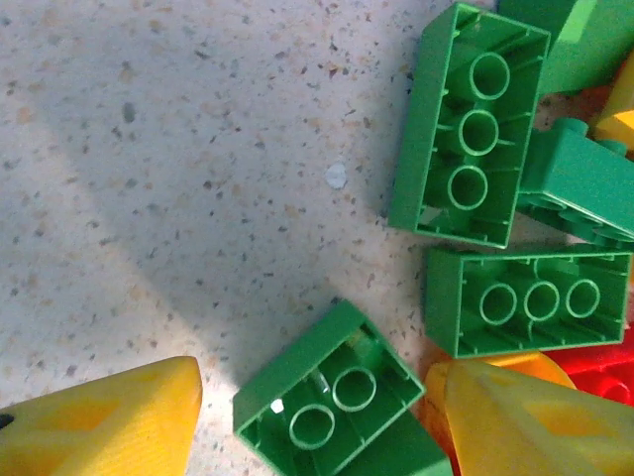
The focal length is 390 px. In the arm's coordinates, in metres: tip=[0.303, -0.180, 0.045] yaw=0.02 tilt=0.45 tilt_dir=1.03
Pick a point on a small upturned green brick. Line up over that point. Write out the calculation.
Small upturned green brick: pixel (332, 402)
Spot straight below the gripper: (305, 349)
Gap right in the picture ≈ 0.008 m
Gap up in the picture ≈ -0.017 m
Picture right, in the arm's axes = (cos(yaw), sin(yaw)) = (cos(0.02), sin(0.02)) = (1.000, 0.020)
Picture up, in the arm's axes = (-sin(yaw), cos(yaw)) = (-0.020, 1.000)
Move = gap right × picture right + gap up × picture up = 0.008 × (1.000, 0.020) + (-0.017) × (-0.020, 1.000) = (0.008, -0.017) m
New position = tip + move = (0.303, -0.180) + (0.008, -0.017) = (0.311, -0.197) m
Distance to move = √(0.008² + (-0.017)²) = 0.019 m
Already lined up (within 0.02 m)? 0.019 < 0.02, so yes
